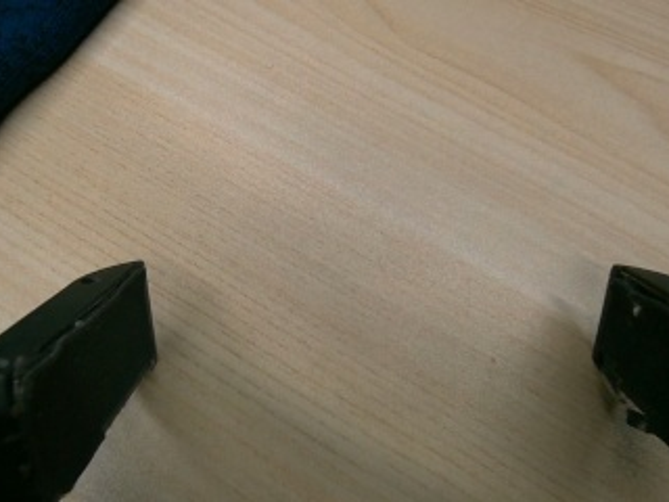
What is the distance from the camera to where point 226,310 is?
0.330 ft

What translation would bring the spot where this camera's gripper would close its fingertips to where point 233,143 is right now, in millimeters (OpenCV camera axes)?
(-34, -34, 3)

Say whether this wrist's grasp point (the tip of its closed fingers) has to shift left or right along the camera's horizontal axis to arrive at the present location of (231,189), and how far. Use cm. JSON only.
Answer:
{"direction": "left", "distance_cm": 3.3}

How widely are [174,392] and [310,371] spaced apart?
2.9 centimetres

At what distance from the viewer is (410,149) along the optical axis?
114 millimetres

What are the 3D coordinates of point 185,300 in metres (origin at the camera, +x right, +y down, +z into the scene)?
(-0.033, 0.011, 0.101)

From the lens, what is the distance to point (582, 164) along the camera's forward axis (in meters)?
0.113

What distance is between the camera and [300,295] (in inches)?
4.00

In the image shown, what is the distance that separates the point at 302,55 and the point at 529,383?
100mm

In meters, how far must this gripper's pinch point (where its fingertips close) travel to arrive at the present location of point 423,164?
0.031

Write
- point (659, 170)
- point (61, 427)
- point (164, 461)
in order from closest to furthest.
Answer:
point (61, 427) → point (164, 461) → point (659, 170)

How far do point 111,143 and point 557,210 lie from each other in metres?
0.112

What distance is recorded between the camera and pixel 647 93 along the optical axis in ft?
0.395

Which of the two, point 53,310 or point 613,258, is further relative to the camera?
point 613,258

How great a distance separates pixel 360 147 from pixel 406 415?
64 mm

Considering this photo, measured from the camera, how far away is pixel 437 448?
9.1 cm

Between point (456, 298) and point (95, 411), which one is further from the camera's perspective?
point (456, 298)

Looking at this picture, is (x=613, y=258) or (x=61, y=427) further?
(x=613, y=258)

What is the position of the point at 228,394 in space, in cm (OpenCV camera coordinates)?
(-2.2, 3.0, 9.5)

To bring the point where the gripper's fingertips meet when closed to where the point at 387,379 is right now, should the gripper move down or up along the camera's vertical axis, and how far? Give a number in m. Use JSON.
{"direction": "down", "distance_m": 0.021}

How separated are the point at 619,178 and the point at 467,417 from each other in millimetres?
70

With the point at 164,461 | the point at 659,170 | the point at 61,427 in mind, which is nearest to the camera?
the point at 61,427

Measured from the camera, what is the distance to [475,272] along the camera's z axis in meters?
0.103

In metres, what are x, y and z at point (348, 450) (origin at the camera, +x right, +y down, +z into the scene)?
(0.003, 0.040, 0.091)

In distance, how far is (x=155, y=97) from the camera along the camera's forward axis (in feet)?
0.394

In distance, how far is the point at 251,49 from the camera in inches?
4.93

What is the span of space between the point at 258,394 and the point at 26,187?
0.078m
